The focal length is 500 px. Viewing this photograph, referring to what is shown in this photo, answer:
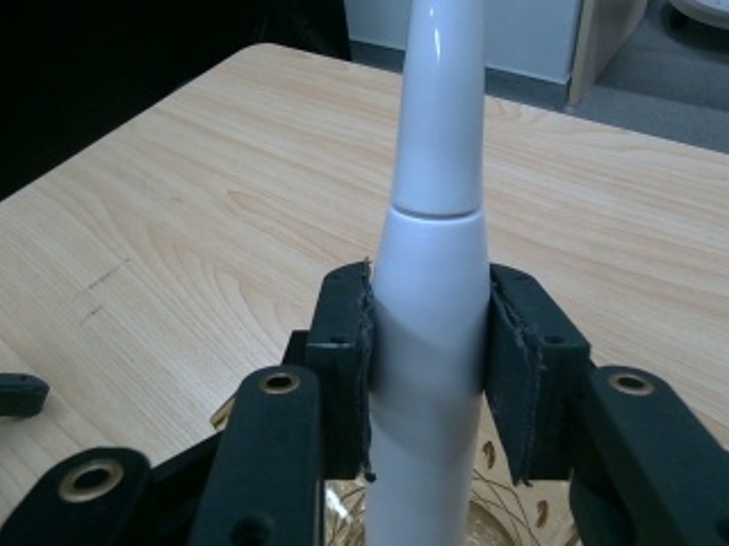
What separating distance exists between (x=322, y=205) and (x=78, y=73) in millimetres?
1021

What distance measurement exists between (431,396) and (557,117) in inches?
12.33

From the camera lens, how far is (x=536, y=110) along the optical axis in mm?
354

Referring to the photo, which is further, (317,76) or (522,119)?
(317,76)

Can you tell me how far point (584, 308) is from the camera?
242mm

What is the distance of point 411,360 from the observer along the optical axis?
0.292ft

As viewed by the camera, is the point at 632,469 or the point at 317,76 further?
the point at 317,76

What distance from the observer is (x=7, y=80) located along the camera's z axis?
0.979 meters

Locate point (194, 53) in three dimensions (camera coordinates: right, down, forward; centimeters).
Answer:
(-42.3, -55.0, 124.6)

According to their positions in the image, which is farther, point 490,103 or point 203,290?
point 490,103

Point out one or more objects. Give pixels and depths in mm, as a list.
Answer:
- white electric toothbrush (436, 171): 81 mm
- cup (497, 513): 182 mm

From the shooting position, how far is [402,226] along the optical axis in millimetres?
85

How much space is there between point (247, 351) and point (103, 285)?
0.114m

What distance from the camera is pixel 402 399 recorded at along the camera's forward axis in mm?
92

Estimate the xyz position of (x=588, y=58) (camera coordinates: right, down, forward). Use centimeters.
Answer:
(57.5, -55.1, 124.0)

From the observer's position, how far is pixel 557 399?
0.074 m

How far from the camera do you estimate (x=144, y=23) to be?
1135 millimetres
